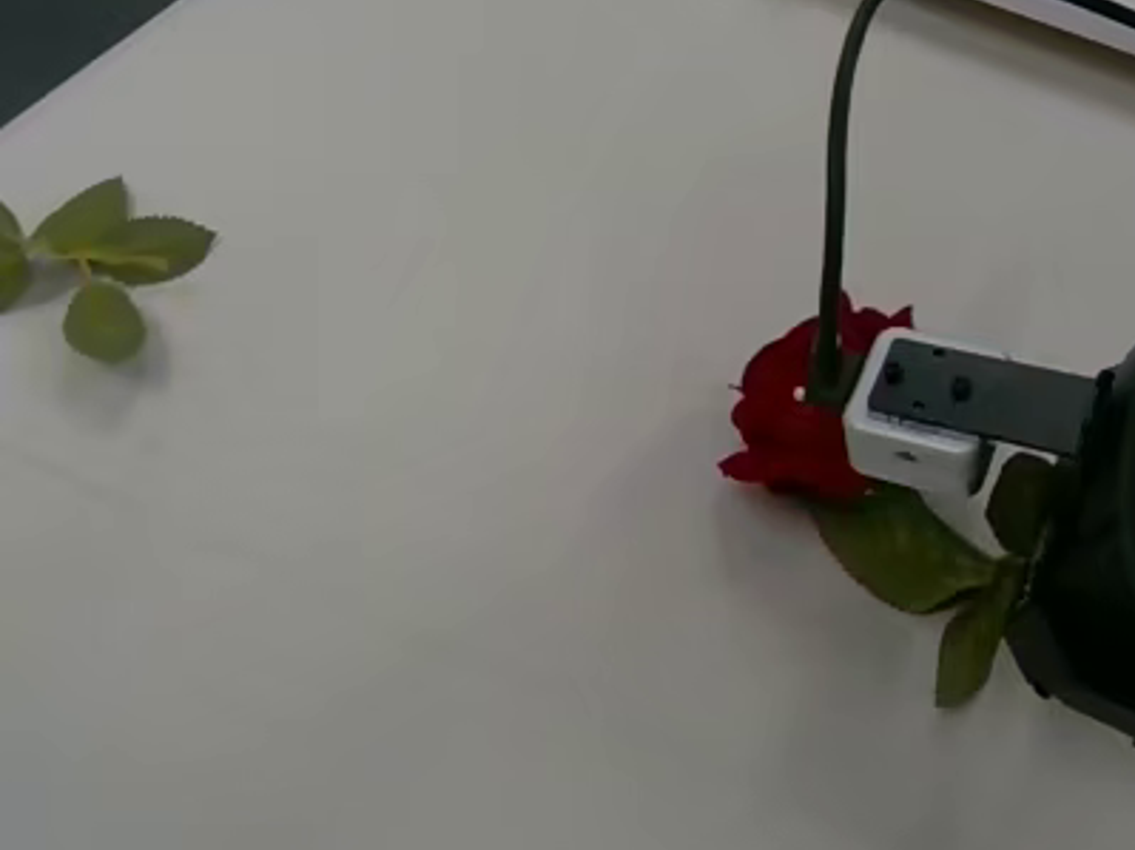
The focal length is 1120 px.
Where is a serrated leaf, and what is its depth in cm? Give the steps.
Position in the image: (112, 325)
Opposite edges: (68, 308), (142, 337)
Size in the image = √((142 - 68)² + (337 - 308)²) = 79 px
Real size ≈ 3.0 cm
Depth = focal length × real size / size in the image = 1120 × 3.0 / 79 = 42.5 cm
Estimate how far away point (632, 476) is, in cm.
41.8
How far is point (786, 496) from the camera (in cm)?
42.1
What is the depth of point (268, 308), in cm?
44.5
